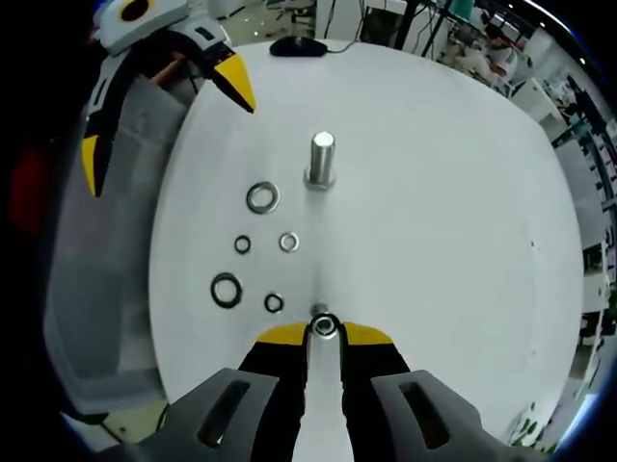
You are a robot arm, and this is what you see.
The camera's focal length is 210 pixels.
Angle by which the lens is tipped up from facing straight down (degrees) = 15
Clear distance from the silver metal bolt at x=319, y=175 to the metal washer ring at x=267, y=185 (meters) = 0.029
